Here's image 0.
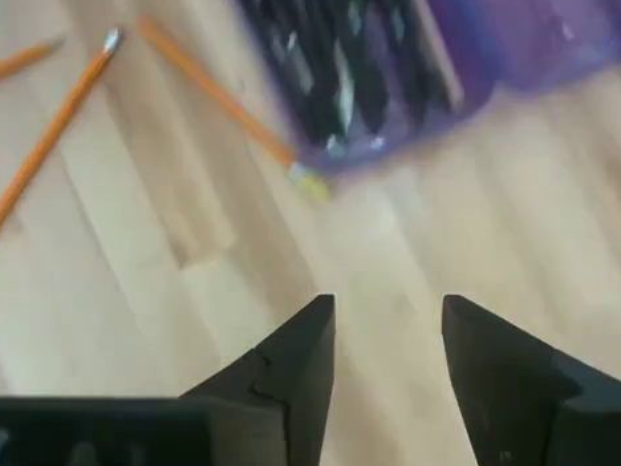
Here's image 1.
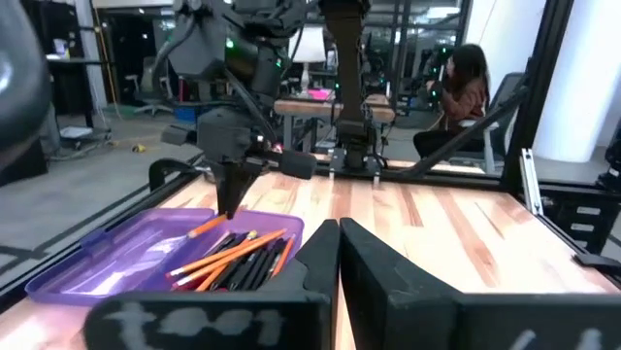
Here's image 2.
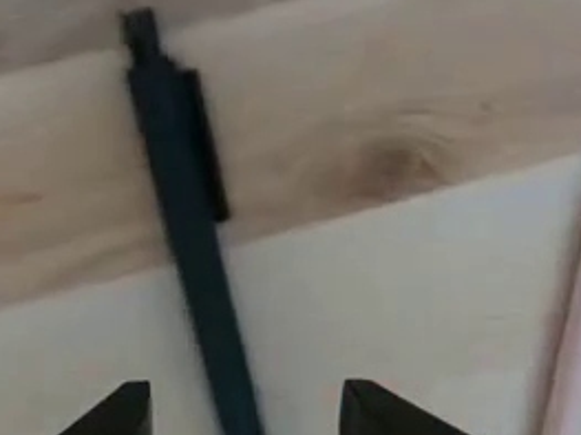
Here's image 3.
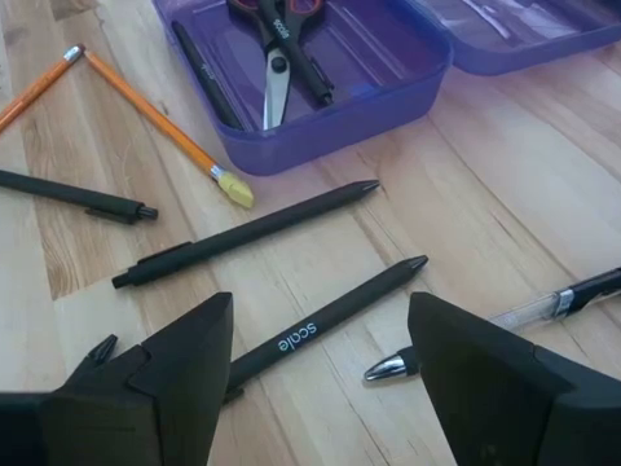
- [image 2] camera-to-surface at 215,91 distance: 141 mm
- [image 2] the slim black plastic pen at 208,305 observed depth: 147 mm
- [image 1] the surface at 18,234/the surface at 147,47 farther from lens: The surface at 147,47
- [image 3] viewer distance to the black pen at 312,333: 184 mm
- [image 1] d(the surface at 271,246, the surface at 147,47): 5488 mm
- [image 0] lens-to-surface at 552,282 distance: 290 mm
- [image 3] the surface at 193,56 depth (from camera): 284 mm
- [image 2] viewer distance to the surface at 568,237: 169 mm
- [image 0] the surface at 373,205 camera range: 305 mm
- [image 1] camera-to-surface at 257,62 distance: 336 mm
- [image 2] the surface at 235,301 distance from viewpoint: 153 mm
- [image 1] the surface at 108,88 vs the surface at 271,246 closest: The surface at 271,246
